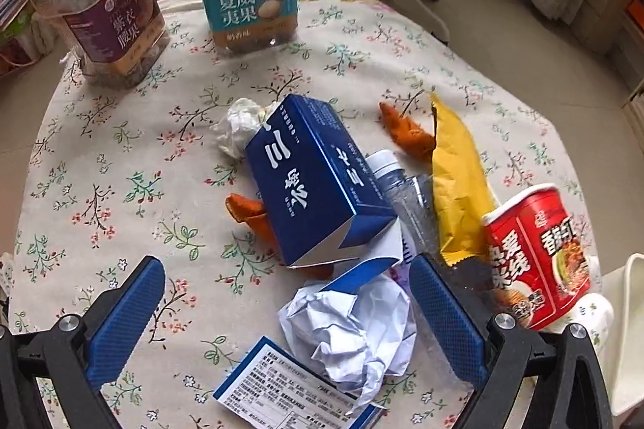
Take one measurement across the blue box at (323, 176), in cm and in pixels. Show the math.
Real size ≈ 7.0 cm
Endpoints: (266, 209), (362, 155)
Apparent size = √((362 − 266)² + (209 − 155)²) = 110 px
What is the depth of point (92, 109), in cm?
27.4
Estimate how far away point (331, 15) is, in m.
0.327
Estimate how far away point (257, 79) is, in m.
0.279
